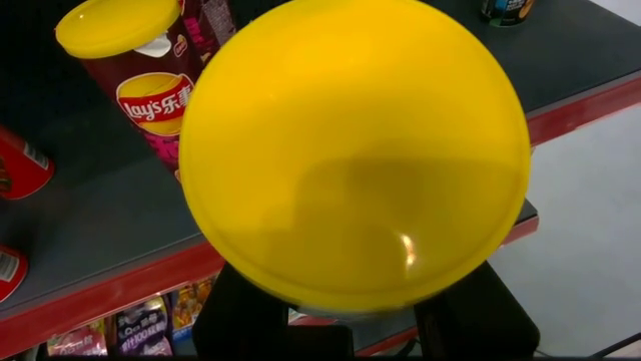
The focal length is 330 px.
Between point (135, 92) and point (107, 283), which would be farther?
point (107, 283)

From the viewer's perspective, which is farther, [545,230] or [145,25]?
[545,230]

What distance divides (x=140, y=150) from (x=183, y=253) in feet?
0.578

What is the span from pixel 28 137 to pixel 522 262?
4.703 ft

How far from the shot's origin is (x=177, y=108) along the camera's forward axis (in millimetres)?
216

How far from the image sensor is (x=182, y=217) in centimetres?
36.1

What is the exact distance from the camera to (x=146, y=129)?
0.744ft

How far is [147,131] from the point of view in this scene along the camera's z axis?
0.229 metres

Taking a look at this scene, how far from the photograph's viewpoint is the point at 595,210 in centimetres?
127.4

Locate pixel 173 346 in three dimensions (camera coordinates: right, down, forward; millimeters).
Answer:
(-294, 334, 687)

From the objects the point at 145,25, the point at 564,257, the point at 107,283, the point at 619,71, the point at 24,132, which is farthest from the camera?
the point at 564,257

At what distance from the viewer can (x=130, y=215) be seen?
374mm

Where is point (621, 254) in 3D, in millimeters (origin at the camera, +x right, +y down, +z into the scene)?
(1123, 248, 1188)

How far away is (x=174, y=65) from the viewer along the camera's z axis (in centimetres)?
19.9

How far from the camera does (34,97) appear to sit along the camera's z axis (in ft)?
1.557

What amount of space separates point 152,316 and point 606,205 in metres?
1.621

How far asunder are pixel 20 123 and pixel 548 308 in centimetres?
148.5

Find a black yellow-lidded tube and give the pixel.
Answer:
[356,150]
